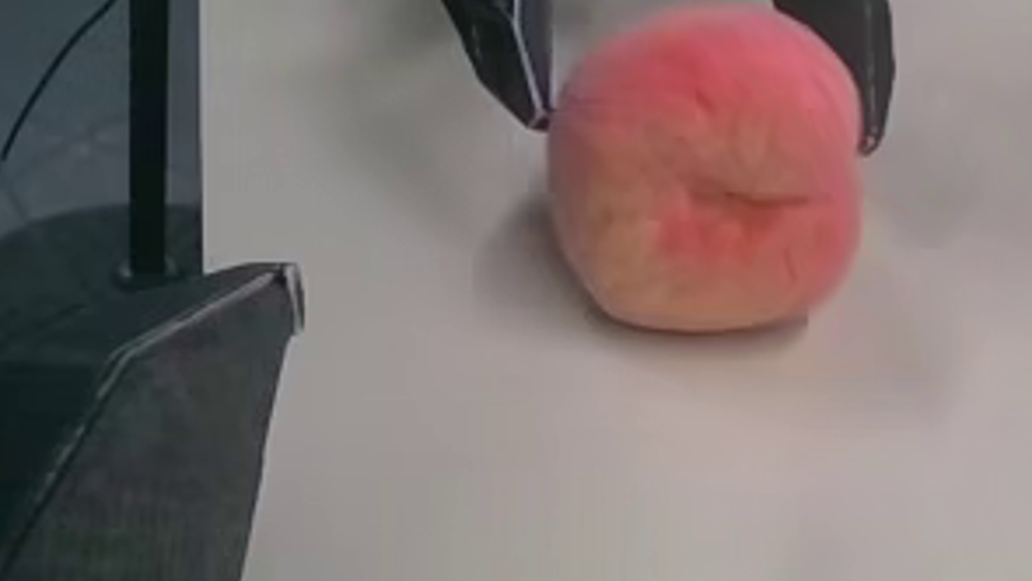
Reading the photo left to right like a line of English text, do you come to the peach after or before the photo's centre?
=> After
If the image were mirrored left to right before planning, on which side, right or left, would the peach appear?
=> Left
